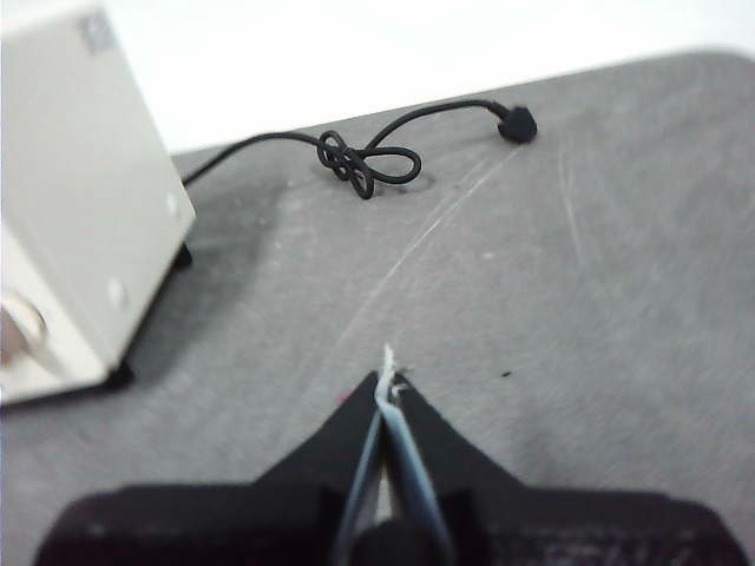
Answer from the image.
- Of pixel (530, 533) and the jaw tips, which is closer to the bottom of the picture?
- pixel (530, 533)
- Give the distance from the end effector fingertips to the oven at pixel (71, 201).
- 258 mm
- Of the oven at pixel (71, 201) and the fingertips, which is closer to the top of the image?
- the oven at pixel (71, 201)
